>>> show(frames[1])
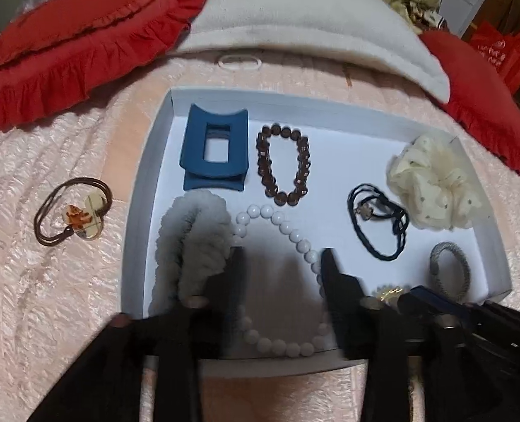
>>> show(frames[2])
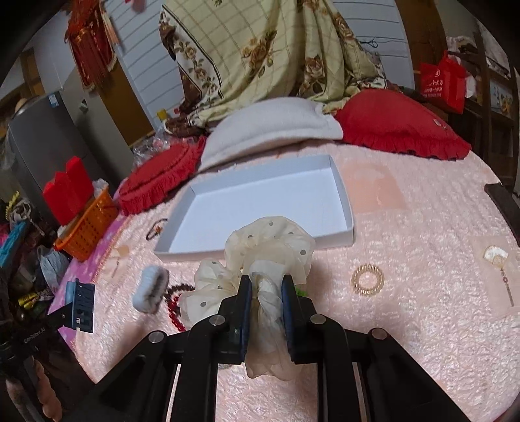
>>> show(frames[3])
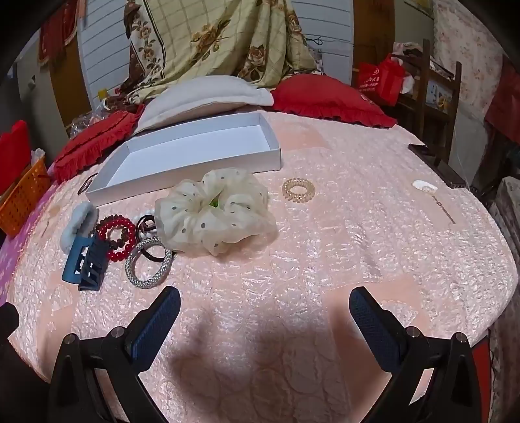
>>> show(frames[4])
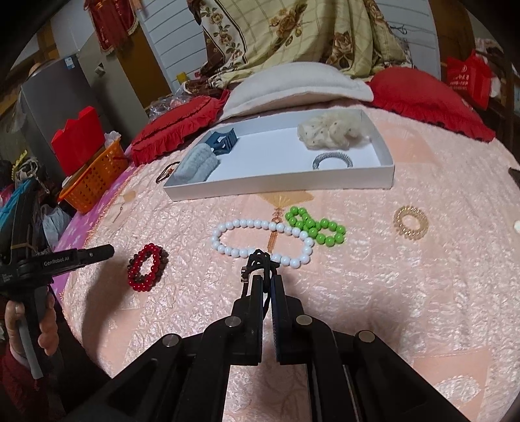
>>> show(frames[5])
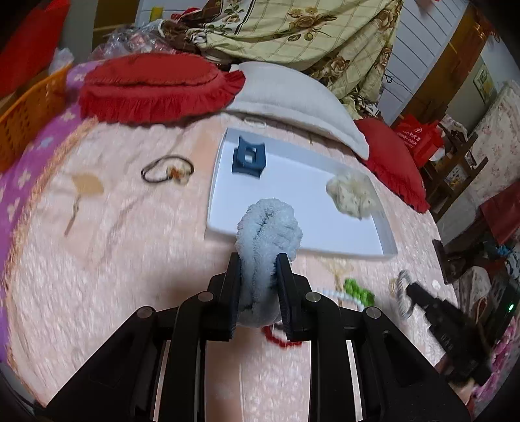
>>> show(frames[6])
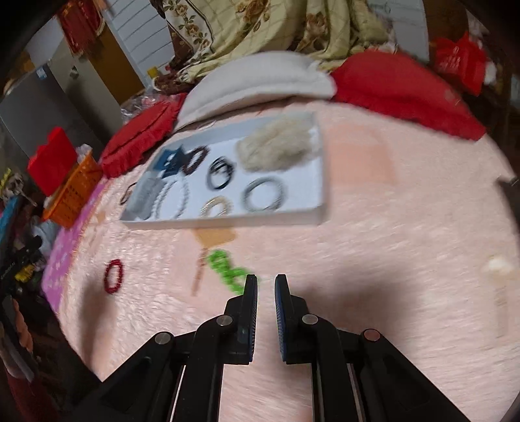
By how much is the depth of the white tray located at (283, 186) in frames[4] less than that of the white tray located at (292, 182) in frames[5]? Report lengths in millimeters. 104 millimetres.
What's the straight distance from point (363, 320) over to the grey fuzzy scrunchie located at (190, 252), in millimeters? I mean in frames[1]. Around 86 millimetres.
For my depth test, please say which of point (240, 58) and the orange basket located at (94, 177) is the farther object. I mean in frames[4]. Point (240, 58).
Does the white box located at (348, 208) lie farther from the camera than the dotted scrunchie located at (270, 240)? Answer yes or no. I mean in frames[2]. Yes.
